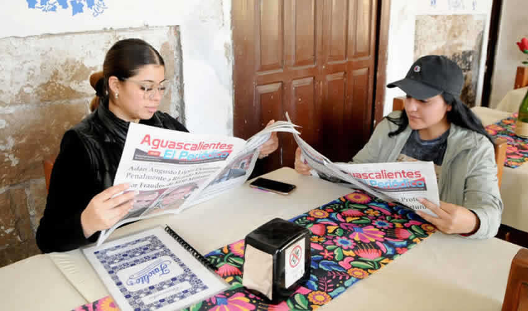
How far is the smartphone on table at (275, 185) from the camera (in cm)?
129.2
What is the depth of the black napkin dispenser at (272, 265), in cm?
76.6
